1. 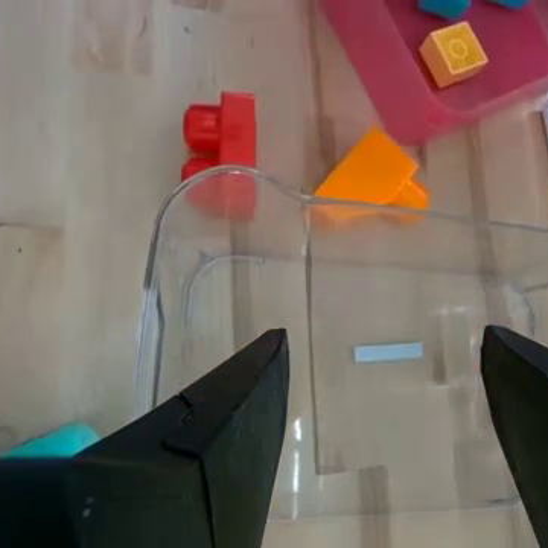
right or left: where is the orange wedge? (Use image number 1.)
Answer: right
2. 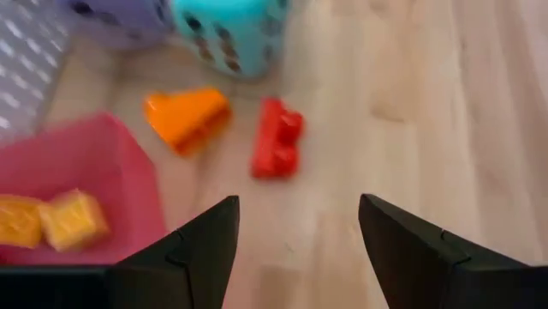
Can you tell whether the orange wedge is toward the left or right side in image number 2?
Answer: left
